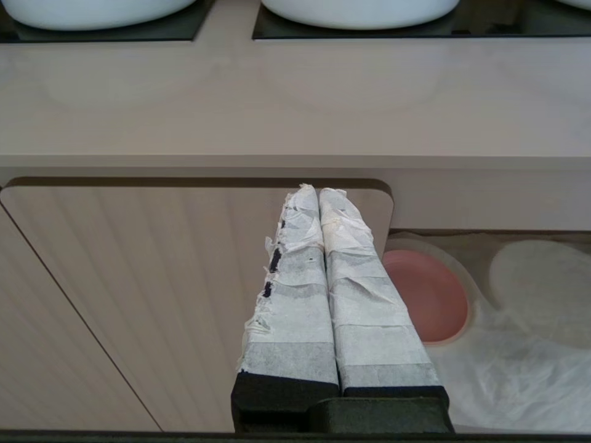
Do you think the surface at (108, 24) or the surface at (422, 189) is closer to the camera?
[A] the surface at (422, 189) [B] the surface at (108, 24)
A
which is nearer, the surface at (115, 421) or the surface at (50, 105)
[A] the surface at (50, 105) [B] the surface at (115, 421)
A
Depth of the surface at (202, 212) from the viewer?
[A] 15.5 in [B] 9.6 in
A
Quick one: depth of the surface at (97, 227)?
[A] 16.3 in [B] 83.3 in [C] 48.4 in [D] 28.1 in
A
What's the range from the camera to the surface at (256, 193)?
[A] 14.8 in [B] 30.2 in
A
Measure the surface at (202, 212) to the surface at (256, 193), straight line.
[A] 2.4 in [B] 4.3 in
A
